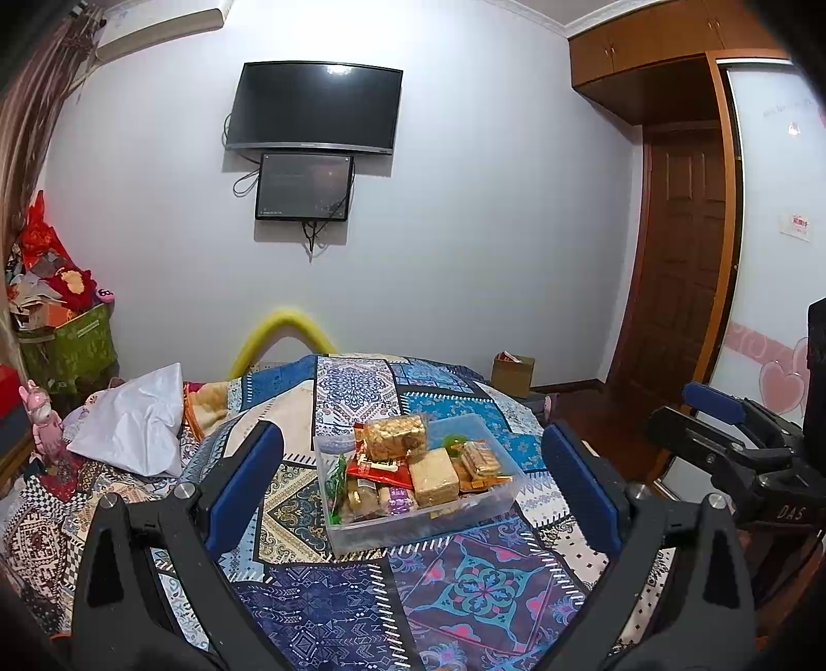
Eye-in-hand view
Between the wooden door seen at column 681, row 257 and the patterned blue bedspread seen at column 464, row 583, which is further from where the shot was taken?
the wooden door
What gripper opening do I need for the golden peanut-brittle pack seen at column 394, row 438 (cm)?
approximately 7.6 cm
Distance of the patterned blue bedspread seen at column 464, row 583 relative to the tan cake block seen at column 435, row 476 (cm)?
approximately 14.4 cm
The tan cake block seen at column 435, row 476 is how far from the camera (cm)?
approximately 36.5 cm
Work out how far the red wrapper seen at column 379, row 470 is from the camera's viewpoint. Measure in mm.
approximately 372 mm
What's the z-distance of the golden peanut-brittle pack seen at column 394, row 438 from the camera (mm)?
approximately 373 mm
